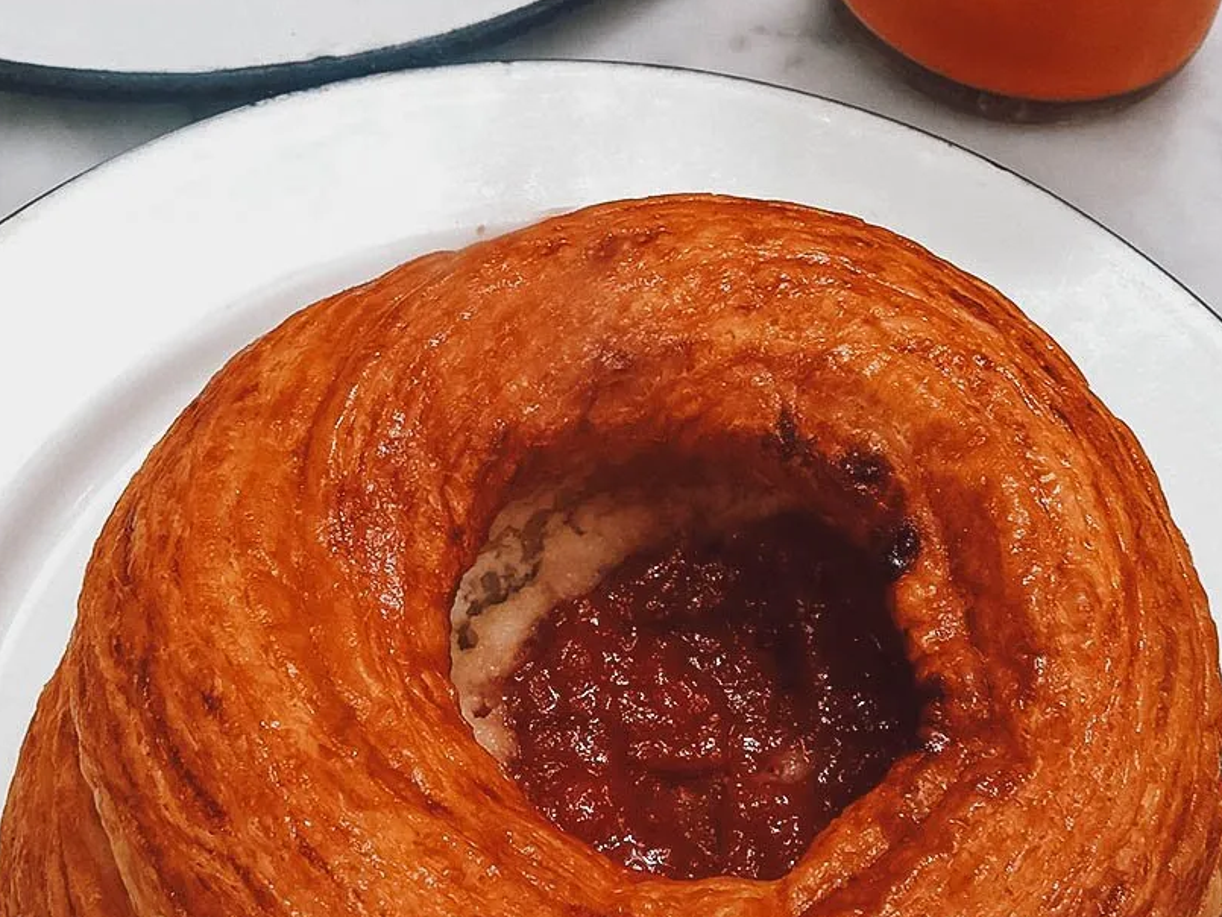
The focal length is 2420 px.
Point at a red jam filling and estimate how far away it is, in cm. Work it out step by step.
Location: (718, 697)
Edge pixels: (521, 784), (893, 620)
Apparent size = √((893 − 521)² + (784 − 620)²) = 407 px
Physical size ≈ 4.7 cm
Distance from the camera = focal length × physical size / apparent size = 2420 × 4.7 / 407 = 27.9 cm
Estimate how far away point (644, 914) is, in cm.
24.7
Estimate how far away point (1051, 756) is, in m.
0.254
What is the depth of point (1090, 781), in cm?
25.4
